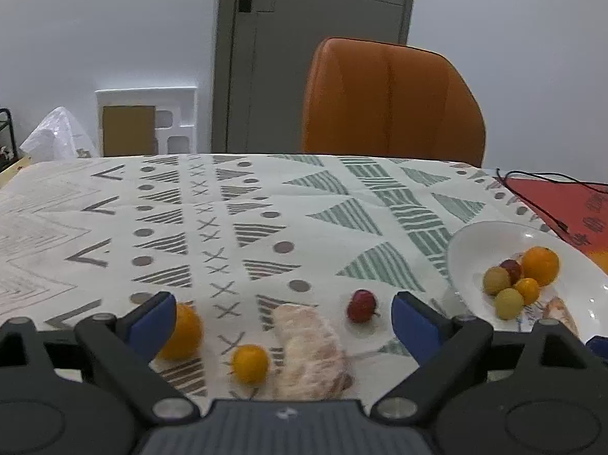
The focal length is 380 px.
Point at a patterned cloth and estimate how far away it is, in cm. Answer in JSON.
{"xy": [48, 243], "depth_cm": 31.0}
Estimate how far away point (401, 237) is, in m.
0.382
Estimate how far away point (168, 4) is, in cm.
138.9
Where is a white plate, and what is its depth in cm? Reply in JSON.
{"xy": [598, 300], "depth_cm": 27.4}
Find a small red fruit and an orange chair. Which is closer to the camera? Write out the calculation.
Small red fruit: pixel (361, 306), depth ≈ 27.1 cm
Orange chair: pixel (388, 99), depth ≈ 81.4 cm
Compare the depths: 27.1 < 81.4
Closer: small red fruit
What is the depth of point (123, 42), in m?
1.423
